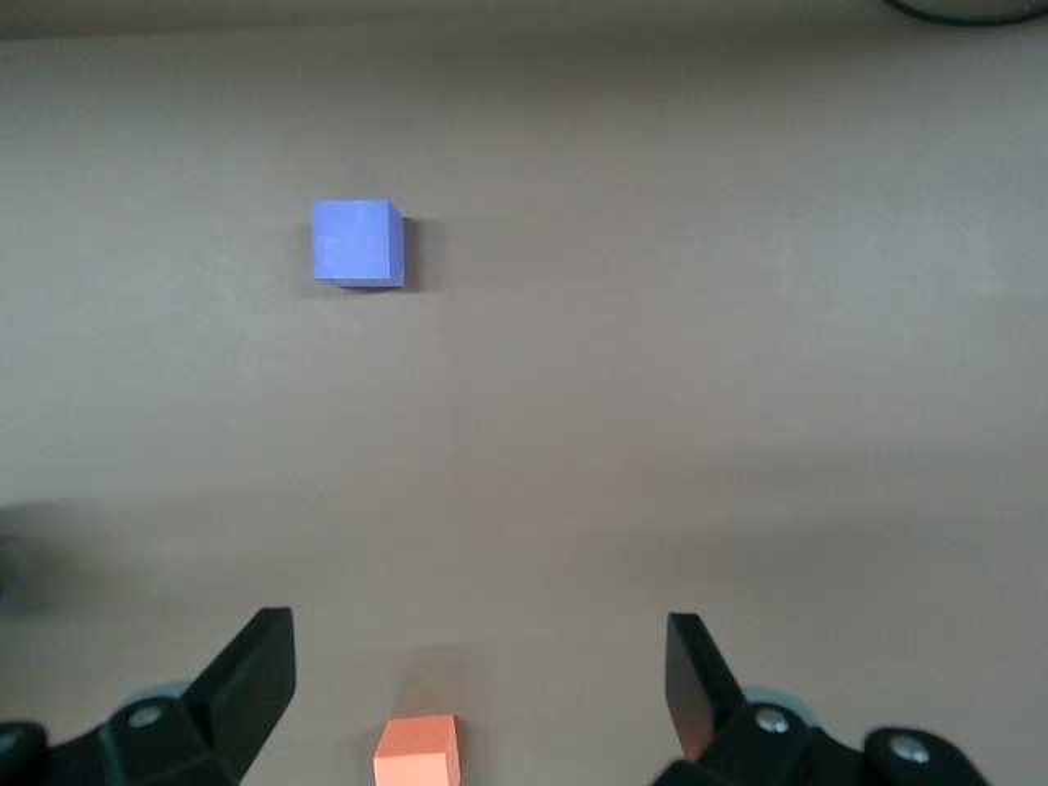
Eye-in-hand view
> Would a 40 millimeters slot accommodate the purple block at [356, 244] widthwise? Write 1 for yes and 0 for no.
0
> how far away is the purple block at [356, 244] from the orange block at [418, 752]
(Unit: millimetres) Number only.
416
